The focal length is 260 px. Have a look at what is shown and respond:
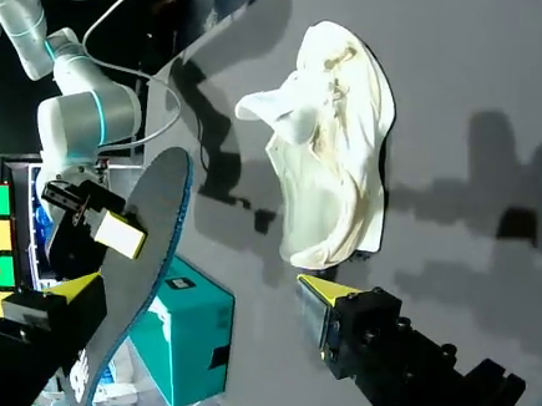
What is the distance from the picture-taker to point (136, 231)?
170mm

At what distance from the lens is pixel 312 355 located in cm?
36.1

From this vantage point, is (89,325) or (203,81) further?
(203,81)

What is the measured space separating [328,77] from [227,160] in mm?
310

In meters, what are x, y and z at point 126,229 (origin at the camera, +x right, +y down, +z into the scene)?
(-0.103, 0.021, 0.170)

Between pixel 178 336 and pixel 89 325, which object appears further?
pixel 178 336

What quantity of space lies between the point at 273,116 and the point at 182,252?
1.854 feet

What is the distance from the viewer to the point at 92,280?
0.083 m

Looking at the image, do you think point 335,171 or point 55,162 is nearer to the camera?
point 335,171

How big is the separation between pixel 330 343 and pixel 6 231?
22.791ft

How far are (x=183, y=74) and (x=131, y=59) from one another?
1.855 meters

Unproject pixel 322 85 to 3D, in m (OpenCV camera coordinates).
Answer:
(0.054, -0.111, 0.235)

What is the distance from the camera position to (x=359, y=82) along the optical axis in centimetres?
24.9

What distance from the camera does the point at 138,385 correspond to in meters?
3.994

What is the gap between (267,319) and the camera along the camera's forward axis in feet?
1.426

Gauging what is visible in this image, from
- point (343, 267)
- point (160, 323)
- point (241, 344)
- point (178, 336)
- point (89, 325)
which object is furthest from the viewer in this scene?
point (160, 323)

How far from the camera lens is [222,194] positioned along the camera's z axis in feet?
1.726

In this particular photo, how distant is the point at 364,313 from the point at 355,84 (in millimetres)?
243

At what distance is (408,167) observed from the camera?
26.5cm

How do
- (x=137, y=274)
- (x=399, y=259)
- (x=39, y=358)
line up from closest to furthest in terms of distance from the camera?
(x=39, y=358), (x=137, y=274), (x=399, y=259)

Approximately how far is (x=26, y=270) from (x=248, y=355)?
6.784 meters

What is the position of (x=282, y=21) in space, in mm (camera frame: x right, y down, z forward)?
(36, -305, 375)

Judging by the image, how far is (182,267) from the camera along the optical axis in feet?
2.053
